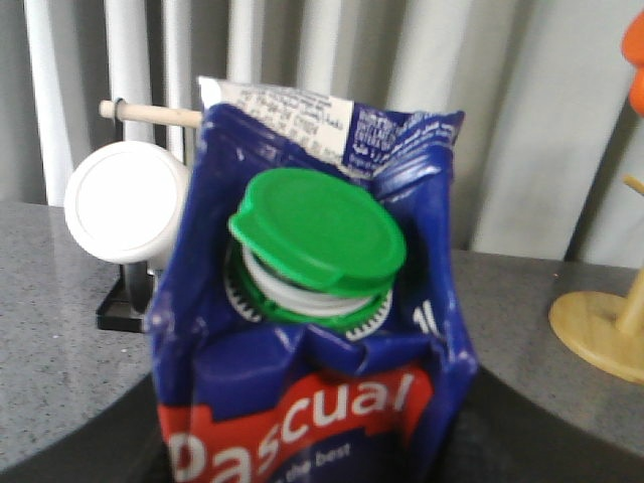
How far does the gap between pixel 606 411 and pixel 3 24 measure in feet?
2.268

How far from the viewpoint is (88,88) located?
55.4 centimetres

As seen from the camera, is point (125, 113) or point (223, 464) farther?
point (125, 113)

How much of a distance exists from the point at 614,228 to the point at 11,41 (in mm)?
707

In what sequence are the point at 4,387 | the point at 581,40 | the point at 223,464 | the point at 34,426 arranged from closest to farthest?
the point at 223,464, the point at 34,426, the point at 4,387, the point at 581,40

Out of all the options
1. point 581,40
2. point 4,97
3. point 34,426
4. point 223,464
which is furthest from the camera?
point 4,97

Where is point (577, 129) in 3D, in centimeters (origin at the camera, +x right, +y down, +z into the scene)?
(26.6, -9.6, 52.3)

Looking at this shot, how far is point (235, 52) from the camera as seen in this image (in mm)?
505

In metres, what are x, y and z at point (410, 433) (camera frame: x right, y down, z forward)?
(0.015, 0.037, 0.086)

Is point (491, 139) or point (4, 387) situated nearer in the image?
point (4, 387)

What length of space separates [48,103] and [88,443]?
566mm

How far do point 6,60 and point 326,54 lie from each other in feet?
1.175

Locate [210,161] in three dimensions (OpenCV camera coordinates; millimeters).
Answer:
(-22, -12, 96)

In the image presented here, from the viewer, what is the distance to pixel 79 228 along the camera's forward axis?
0.339 meters

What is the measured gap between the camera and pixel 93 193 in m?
0.342

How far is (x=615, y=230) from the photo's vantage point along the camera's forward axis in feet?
1.887

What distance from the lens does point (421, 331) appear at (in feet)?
0.280

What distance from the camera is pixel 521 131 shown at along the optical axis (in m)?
0.542

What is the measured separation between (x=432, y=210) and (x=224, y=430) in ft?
0.175

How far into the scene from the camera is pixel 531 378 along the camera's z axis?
0.427m

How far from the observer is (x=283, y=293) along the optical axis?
80 millimetres

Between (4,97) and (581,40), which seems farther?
(4,97)

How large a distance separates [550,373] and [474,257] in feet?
0.606
